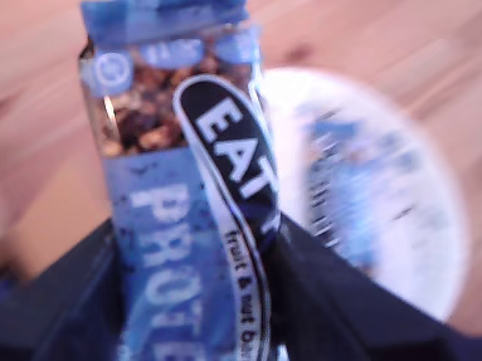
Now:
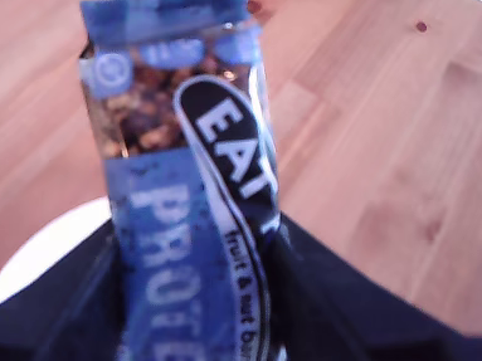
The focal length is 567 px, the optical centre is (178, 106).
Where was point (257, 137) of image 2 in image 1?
moved
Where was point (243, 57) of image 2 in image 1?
moved
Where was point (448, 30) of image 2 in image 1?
out of view
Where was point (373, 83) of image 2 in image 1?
out of view
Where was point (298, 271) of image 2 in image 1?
on the gripper
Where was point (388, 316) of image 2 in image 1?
on the gripper
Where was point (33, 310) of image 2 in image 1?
on the gripper
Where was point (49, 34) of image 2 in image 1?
out of view
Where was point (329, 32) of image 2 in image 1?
out of view
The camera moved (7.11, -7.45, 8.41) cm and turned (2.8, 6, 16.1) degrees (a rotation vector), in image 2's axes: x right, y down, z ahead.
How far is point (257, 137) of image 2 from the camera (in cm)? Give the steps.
Match in image 1: it moved, so can't triangulate
Estimated depth ≈ 11.2 cm
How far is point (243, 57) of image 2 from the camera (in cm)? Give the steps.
Match in image 1: it moved, so can't triangulate
Estimated depth ≈ 11.1 cm
